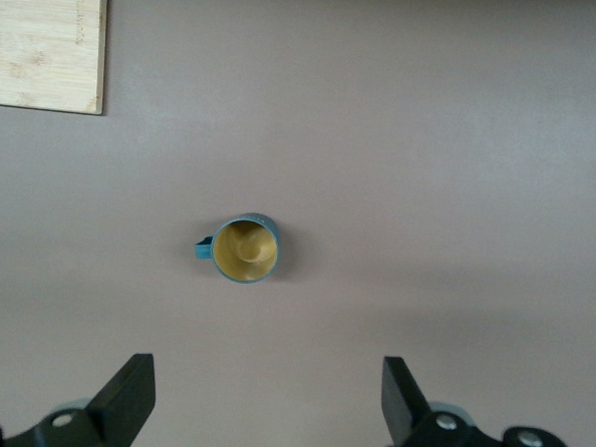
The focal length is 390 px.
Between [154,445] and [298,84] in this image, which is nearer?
[298,84]

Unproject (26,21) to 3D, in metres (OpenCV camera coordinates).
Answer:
(-0.369, -0.275, 0.524)

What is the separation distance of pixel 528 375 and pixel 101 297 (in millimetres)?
663

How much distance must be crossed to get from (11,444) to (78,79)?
551mm

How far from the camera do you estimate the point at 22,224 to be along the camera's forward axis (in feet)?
1.860

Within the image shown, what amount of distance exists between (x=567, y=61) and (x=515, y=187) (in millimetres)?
187

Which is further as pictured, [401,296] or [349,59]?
[401,296]

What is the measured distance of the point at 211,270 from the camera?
57.6 cm

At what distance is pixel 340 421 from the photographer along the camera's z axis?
1.987ft

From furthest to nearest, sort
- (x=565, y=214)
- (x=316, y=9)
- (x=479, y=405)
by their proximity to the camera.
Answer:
1. (x=479, y=405)
2. (x=565, y=214)
3. (x=316, y=9)

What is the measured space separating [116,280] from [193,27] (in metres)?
0.380

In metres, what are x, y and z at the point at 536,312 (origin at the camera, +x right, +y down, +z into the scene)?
(0.361, 0.135, 0.583)

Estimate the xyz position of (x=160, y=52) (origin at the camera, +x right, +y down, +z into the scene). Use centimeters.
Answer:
(-19.2, -23.8, 53.7)

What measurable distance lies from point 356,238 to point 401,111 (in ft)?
0.626

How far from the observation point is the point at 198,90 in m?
0.544

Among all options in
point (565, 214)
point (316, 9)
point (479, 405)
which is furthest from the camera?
point (479, 405)

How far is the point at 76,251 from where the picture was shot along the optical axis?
0.572 meters

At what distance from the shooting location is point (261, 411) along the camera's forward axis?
60.4 centimetres

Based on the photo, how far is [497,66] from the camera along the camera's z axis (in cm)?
53.9

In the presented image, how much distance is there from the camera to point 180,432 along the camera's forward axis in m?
0.609

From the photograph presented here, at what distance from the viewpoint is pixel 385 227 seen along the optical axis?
56.8cm

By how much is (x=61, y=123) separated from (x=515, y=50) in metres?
0.648

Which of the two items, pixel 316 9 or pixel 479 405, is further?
pixel 479 405
